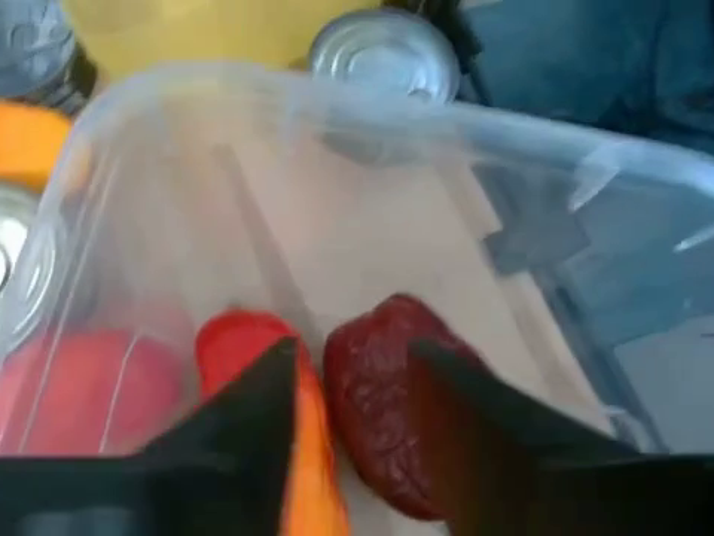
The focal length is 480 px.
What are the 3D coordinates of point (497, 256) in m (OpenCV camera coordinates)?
(0.080, -0.006, 0.286)

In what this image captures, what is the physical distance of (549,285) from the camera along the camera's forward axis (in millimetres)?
285

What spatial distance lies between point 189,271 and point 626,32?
62.1 centimetres

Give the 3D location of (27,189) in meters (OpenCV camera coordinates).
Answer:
(-0.157, -0.037, 0.215)

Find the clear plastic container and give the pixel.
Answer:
[551,194]

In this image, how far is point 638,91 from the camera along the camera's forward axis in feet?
2.00

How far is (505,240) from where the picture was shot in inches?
11.42

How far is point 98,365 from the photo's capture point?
19.0 cm

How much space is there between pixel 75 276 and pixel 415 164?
0.649ft

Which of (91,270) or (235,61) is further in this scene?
(235,61)

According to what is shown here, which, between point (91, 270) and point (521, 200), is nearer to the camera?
point (91, 270)

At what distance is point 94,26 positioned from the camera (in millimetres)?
291

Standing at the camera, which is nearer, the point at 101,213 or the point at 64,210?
the point at 64,210

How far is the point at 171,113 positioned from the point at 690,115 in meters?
0.59

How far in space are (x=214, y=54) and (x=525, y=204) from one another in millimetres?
214

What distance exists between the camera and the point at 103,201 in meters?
0.26

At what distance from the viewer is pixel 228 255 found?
0.851 feet

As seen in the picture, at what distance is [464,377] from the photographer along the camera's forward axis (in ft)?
0.28
